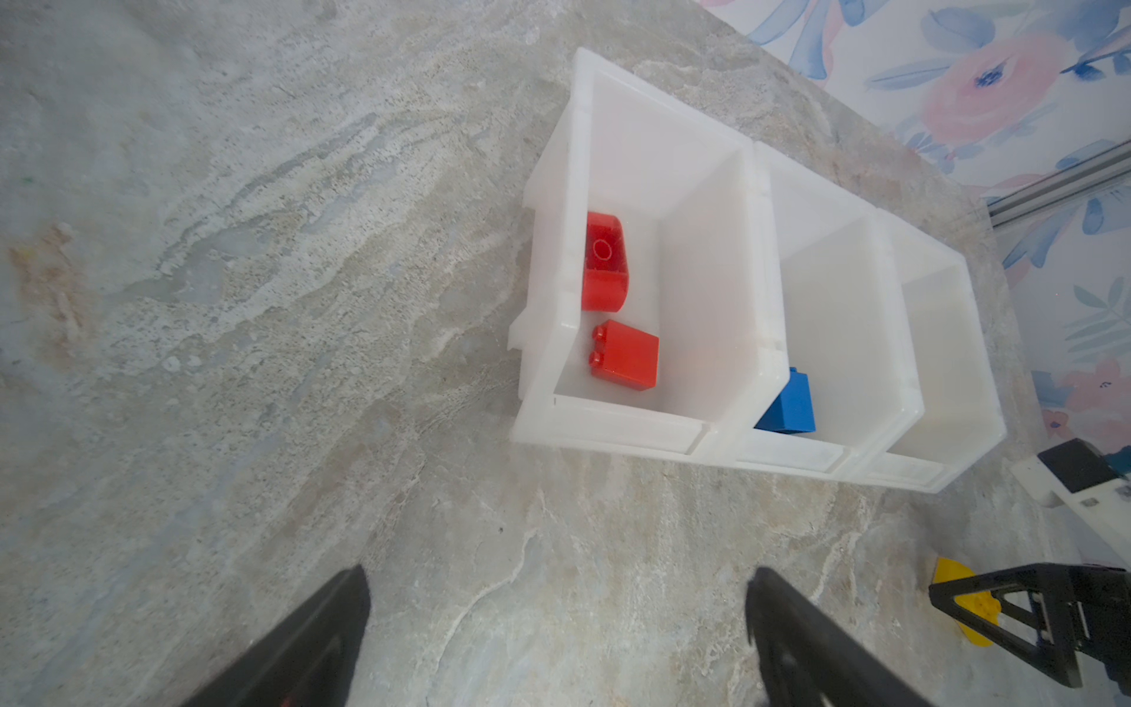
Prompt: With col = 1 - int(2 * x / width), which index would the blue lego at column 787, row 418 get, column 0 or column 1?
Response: Column 0.

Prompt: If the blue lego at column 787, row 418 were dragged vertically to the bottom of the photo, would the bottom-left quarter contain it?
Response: No.

